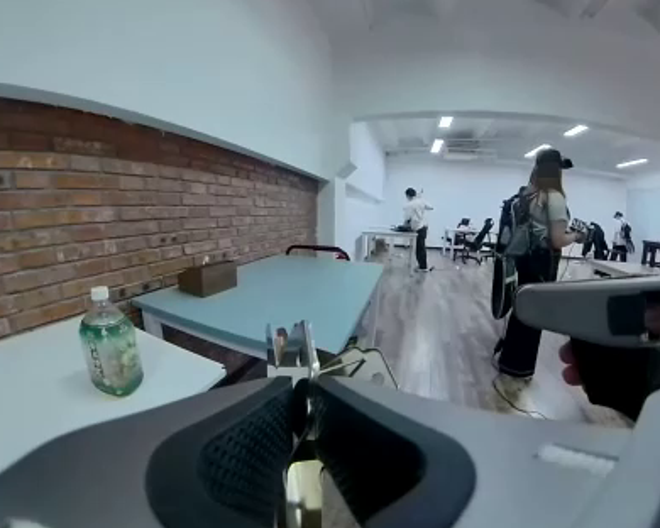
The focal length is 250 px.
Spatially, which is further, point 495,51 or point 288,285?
point 495,51

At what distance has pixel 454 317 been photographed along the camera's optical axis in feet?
8.859

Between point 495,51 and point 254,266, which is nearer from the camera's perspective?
point 254,266

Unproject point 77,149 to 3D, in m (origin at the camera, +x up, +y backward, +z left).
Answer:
(0.358, -0.530, 0.789)

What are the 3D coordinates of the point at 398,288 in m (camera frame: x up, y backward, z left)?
(-0.361, -3.699, -1.003)

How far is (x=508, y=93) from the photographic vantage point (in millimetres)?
1916

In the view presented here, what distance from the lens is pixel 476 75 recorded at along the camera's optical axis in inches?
77.71

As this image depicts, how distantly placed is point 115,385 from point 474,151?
704.3cm

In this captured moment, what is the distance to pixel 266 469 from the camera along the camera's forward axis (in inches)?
2.97

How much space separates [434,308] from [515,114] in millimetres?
2233

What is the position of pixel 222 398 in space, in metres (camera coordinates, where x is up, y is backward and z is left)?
(-0.046, -0.075, 0.035)

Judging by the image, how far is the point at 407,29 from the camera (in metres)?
2.067

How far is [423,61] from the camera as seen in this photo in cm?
210.5

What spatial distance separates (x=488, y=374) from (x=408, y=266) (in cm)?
351.8

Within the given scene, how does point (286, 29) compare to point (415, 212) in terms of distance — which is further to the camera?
point (415, 212)

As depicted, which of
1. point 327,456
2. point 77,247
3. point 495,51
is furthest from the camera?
point 495,51

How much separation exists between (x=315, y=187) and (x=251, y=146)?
4.609 feet

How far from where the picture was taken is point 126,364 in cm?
34.7

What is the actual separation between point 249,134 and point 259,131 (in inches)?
4.39

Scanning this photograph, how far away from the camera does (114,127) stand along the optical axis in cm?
63.7

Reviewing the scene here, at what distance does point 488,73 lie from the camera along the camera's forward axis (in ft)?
6.337

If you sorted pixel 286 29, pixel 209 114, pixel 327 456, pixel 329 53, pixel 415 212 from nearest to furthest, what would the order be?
pixel 327 456
pixel 209 114
pixel 286 29
pixel 329 53
pixel 415 212

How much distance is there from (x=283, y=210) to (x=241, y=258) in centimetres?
65.3
